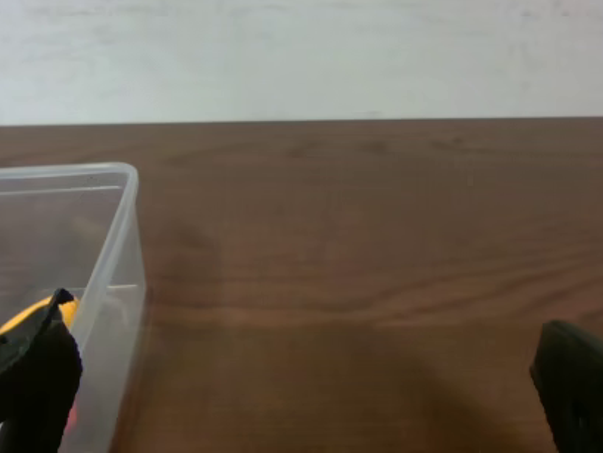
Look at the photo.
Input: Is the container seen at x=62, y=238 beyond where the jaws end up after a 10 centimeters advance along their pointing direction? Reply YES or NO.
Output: YES
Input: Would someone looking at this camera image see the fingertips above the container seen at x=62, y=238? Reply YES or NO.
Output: NO
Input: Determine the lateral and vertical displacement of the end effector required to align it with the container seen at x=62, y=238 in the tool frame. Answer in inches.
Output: left by 6.7 inches; down by 4.0 inches
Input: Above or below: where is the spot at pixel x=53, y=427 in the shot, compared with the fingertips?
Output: below
